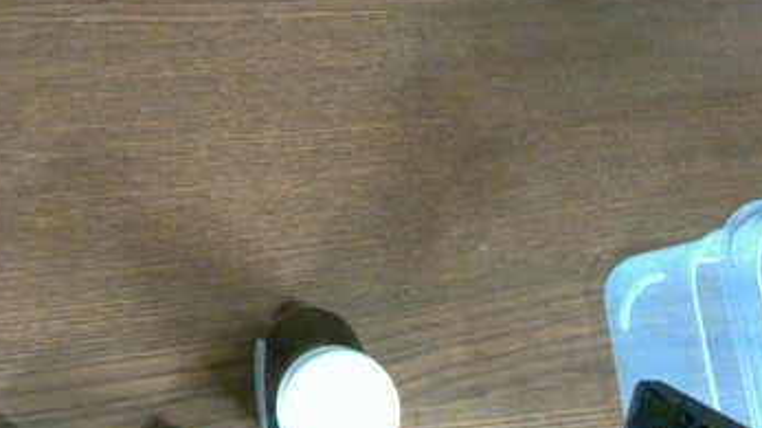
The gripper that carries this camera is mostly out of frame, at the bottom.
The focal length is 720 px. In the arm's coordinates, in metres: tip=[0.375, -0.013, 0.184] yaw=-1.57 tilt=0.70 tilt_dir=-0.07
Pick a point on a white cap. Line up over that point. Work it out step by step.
White cap: at (337, 398)
Where the gripper would land: (249, 376)
Offset right in the image: about 0.020 m
Offset up in the image: about -0.001 m
Image right, in the arm's axes = (cos(yaw), sin(yaw)) = (cos(-1.57), sin(-1.57)) = (0.001, -1.000)
Image up, in the arm's axes = (-sin(yaw), cos(yaw)) = (1.000, 0.001)
Move = offset right * image right + offset up * image up = 0.020 * (0.001, -1.000) + (-0.001) * (1.000, 0.001) = (-0.001, -0.020) m
Target = tip + move = (0.375, -0.013) + (-0.001, -0.020) = (0.374, -0.033) m
Length of the move = sqrt((-0.001)^2 + (-0.020)^2) = 0.02002 m
Lined up already (within 0.02 m)? 0.02002 >= 0.02, so no
